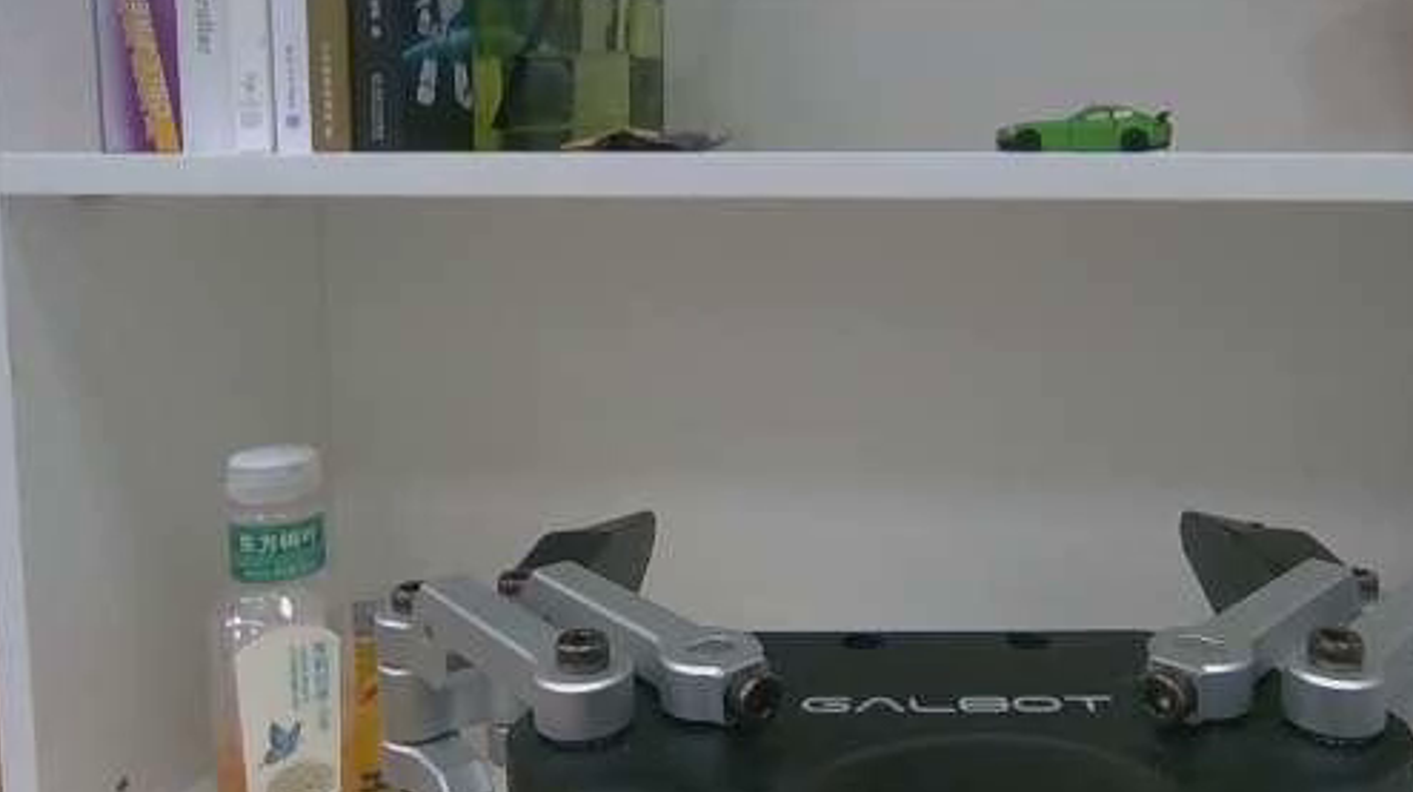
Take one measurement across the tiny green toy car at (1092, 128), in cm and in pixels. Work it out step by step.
True size ≈ 7.9 cm
Edge pixels: (1002, 128), (1171, 128)
Size in the image = 1171 − 1002 = 169 px
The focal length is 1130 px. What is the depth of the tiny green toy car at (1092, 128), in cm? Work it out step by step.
Depth = focal length × true size / size in the image = 1130 × 7.9 / 169 = 52.8 cm
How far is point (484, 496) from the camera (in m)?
0.736
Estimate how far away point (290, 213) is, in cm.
70.2
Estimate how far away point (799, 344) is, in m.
0.704
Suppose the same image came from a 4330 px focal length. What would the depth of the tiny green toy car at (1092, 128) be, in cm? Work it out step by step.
Depth = focal length × true size / size in the image = 4330 × 7.9 / 169 = 202.4 cm
